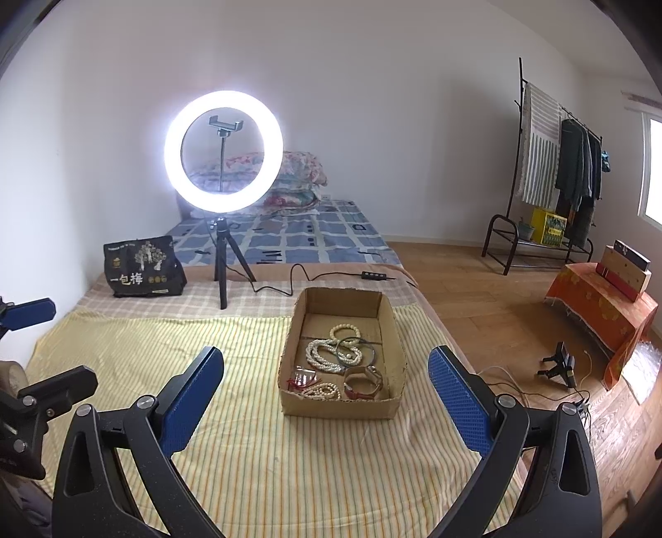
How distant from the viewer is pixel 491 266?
1.62m

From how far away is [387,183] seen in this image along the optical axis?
1.72m

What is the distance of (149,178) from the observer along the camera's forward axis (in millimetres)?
850

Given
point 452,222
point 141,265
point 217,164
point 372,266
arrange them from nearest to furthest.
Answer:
point 141,265 → point 372,266 → point 217,164 → point 452,222

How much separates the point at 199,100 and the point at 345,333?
544 millimetres

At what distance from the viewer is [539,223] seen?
1.48 metres

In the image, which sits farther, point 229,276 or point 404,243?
point 404,243

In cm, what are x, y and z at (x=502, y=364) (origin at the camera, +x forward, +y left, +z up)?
(79.6, -71.0, -35.7)

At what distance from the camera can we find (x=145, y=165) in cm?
79.8

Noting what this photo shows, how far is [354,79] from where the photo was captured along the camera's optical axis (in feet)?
4.37

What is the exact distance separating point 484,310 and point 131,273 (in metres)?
1.48

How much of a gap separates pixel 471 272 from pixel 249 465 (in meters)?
1.70

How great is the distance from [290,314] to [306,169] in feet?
2.81

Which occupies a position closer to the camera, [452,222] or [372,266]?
[372,266]

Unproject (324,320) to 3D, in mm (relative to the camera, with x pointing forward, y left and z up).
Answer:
(515, 2, -92)

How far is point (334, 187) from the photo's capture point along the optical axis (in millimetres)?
1703

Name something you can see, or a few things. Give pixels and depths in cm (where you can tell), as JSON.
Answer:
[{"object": "black printed bag", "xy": [142, 269], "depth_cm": 53.1}, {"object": "yellow striped cloth", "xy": [231, 455], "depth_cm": 25.4}, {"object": "tripod", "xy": [221, 251], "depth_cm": 54.6}, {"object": "brown watch", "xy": [363, 383], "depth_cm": 37.3}, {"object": "shallow cardboard box", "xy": [289, 397], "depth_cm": 29.6}, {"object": "dark bangle", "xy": [354, 349]}]

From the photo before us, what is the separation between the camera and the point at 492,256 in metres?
1.72
